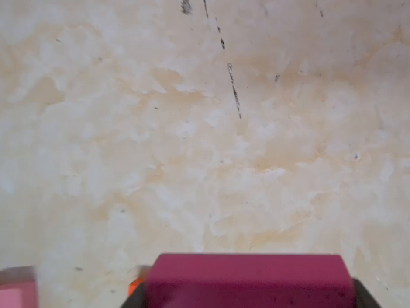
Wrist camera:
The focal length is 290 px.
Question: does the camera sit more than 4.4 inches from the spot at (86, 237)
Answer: yep

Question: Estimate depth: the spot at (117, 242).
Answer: 10.0 inches

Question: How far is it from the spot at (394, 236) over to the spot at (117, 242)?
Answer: 8.4 inches

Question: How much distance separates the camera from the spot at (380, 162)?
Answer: 7.9 inches

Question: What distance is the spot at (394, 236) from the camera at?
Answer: 7.7 inches

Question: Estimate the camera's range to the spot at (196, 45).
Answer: 9.5 inches

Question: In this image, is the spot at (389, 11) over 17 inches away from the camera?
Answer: nope

